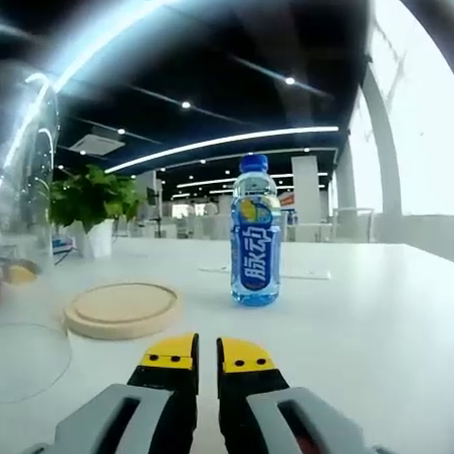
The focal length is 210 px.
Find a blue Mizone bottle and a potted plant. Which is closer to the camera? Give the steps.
Blue Mizone bottle: at (256, 249), depth ≈ 26.9 cm
Potted plant: at (91, 202), depth ≈ 58.9 cm
Depths: 26.9 < 58.9
Closer to the camera: blue Mizone bottle
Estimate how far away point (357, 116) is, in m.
2.40
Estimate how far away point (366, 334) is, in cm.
15.1
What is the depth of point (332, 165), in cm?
444.4
